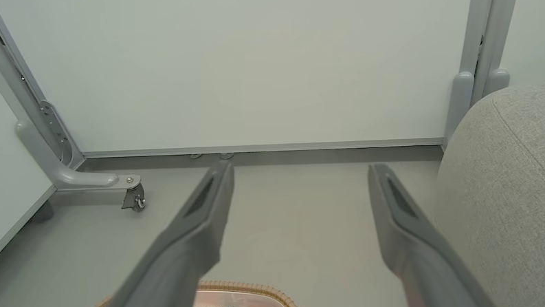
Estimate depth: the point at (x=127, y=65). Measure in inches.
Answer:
29.5
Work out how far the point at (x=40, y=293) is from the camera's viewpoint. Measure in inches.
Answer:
26.8
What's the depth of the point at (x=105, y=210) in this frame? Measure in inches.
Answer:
33.3
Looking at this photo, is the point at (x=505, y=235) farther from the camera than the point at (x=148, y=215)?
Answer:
no
